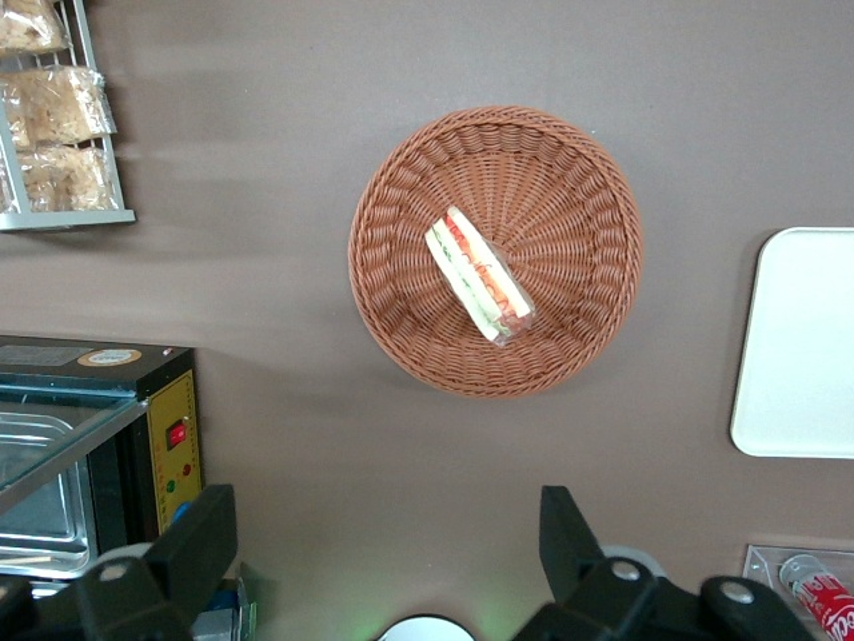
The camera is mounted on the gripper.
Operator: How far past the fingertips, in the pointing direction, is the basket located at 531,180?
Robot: Approximately 0.399 m.
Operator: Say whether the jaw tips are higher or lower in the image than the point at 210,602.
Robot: Higher.
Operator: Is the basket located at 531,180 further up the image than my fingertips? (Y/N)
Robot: Y.
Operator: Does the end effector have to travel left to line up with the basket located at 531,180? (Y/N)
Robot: N.
